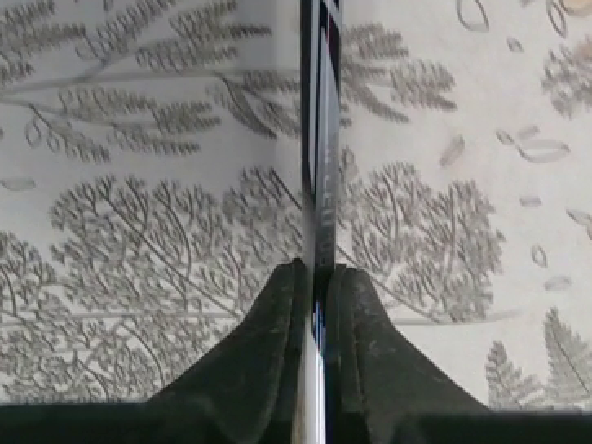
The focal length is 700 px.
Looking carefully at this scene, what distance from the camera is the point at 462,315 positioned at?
18.4cm

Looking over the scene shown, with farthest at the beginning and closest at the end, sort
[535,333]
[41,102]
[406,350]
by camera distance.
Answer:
[535,333] → [41,102] → [406,350]

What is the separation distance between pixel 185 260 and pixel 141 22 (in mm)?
58

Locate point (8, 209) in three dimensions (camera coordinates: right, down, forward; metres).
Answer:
(-0.061, -0.003, 0.152)

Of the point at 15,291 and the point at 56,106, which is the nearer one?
the point at 56,106

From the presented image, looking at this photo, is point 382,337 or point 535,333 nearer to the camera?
point 382,337

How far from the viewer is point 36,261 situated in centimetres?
16.2

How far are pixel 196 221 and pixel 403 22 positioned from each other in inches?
2.47

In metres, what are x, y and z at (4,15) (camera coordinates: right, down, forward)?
(-0.052, -0.037, 0.126)

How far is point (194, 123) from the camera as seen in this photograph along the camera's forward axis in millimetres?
143

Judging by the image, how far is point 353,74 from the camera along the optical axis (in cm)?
13.8

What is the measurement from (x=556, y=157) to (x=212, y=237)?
80 millimetres

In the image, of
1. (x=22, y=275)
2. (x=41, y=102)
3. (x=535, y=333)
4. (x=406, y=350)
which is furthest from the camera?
(x=535, y=333)

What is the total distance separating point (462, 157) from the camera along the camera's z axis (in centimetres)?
15.2

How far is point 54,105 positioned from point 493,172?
9.4cm

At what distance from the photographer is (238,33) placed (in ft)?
0.431

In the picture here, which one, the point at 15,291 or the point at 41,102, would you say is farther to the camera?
the point at 15,291

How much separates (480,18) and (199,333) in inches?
4.01

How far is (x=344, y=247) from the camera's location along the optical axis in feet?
0.544

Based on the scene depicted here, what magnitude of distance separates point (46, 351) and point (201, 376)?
0.106 m

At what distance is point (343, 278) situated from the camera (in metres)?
0.130

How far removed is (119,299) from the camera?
0.171 metres

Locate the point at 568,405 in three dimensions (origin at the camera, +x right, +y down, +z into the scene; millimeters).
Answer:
(84, 56, 213)
